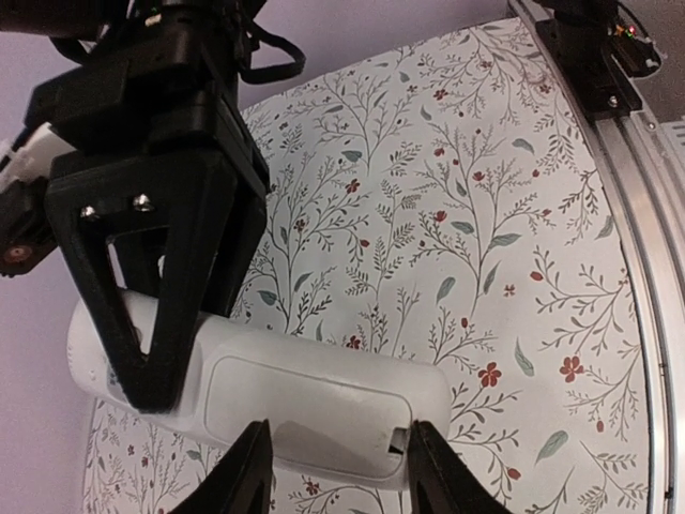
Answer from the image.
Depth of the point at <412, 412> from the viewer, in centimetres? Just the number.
9.6
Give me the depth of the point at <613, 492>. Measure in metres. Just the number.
0.162
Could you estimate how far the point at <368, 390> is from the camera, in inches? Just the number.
3.9
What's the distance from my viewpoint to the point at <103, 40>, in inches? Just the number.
4.9
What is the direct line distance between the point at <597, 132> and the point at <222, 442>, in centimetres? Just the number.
38.9
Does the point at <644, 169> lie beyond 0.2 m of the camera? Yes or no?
Yes.
